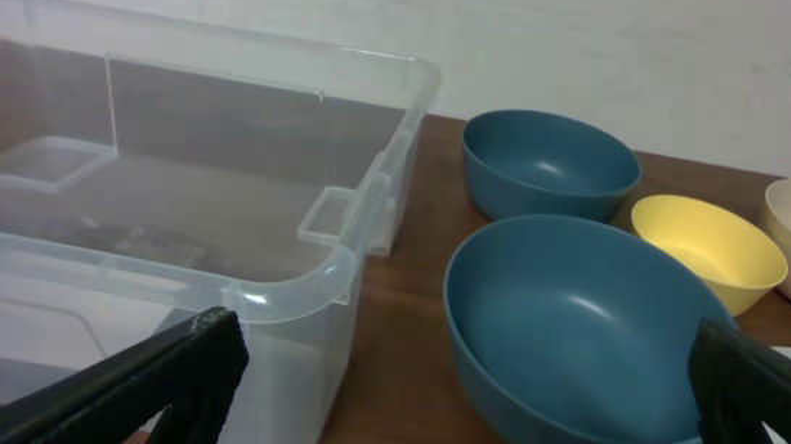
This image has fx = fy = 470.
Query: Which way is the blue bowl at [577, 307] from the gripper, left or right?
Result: Right
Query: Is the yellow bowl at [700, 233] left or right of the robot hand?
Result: Right
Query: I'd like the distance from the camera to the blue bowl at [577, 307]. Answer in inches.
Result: 13.4 inches
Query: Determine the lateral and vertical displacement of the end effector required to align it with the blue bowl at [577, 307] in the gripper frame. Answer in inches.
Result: 3.3 inches right, 6.0 inches down
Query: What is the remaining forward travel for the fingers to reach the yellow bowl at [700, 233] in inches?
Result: 11.6 inches
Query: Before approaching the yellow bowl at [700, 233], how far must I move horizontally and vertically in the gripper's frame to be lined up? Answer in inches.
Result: 8.5 inches right, 5.8 inches down
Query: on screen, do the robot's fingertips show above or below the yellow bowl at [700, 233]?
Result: Below
